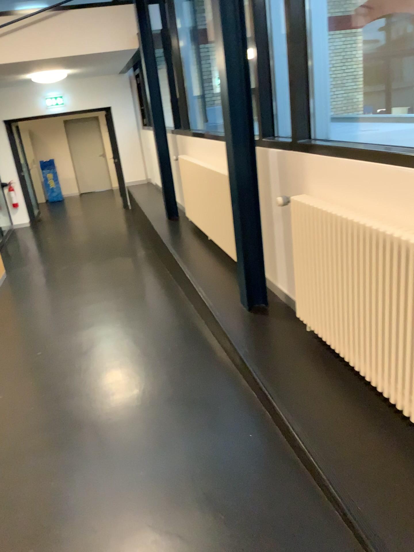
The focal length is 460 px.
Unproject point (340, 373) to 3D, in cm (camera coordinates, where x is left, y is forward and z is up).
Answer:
(-70, 238, -53)

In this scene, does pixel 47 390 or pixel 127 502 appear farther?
pixel 47 390

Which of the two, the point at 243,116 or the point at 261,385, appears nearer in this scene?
the point at 261,385

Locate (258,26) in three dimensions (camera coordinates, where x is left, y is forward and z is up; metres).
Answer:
(-0.31, 2.68, 1.42)

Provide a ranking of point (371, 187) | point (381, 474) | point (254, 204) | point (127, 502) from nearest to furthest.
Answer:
point (381, 474) < point (127, 502) < point (371, 187) < point (254, 204)

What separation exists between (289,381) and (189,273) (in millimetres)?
1975

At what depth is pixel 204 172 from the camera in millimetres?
4270

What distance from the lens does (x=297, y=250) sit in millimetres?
2504

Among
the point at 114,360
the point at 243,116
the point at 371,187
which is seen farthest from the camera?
the point at 114,360

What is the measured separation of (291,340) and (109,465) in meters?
1.24

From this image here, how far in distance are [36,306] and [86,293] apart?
506 millimetres

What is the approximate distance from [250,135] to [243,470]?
1.95 meters

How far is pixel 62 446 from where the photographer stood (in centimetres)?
232

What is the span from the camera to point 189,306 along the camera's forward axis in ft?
13.3

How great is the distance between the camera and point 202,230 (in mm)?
4773

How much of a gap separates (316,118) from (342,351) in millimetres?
1348

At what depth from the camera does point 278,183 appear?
2.92m

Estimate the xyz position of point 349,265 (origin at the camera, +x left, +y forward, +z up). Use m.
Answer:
(-0.65, 2.08, 0.02)

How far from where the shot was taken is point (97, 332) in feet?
12.5

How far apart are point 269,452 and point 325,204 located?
1225 millimetres

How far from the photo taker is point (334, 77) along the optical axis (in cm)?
259

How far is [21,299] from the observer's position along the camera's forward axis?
4.93 metres

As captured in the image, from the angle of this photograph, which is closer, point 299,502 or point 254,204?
point 299,502
